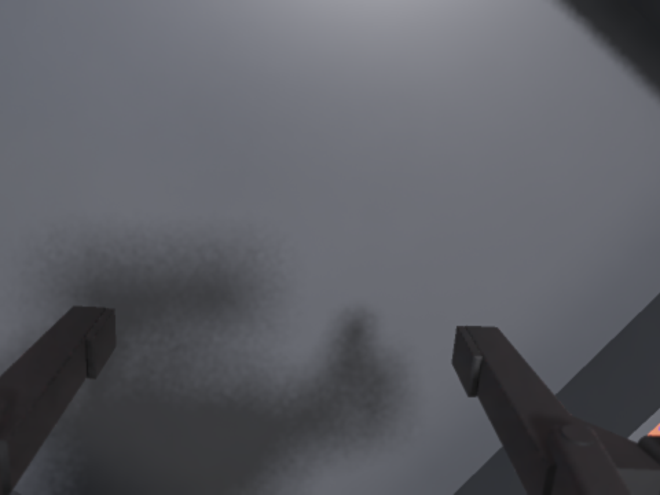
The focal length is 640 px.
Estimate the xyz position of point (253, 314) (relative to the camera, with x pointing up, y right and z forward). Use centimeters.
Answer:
(-2.5, -2.8, 23.6)

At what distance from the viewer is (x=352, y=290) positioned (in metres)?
0.236

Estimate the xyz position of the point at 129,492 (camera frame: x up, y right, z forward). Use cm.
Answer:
(-10.1, -8.2, 25.8)

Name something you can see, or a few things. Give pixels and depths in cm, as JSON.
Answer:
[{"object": "tray", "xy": [300, 223], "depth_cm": 22.6}]

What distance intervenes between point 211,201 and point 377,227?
0.060 meters

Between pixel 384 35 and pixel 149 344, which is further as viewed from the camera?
pixel 149 344

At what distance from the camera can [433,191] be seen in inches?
8.88

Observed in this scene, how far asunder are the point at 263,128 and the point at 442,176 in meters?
0.064

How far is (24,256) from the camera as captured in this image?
0.223 meters

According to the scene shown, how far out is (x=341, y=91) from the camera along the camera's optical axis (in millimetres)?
212

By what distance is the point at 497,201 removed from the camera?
0.750 ft

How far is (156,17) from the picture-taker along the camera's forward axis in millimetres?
200

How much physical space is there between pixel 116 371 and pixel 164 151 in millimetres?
88

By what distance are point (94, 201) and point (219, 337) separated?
6.7 cm

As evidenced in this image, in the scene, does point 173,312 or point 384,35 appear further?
point 173,312

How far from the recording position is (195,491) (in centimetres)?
26.0

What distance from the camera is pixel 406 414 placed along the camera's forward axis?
10.02 inches
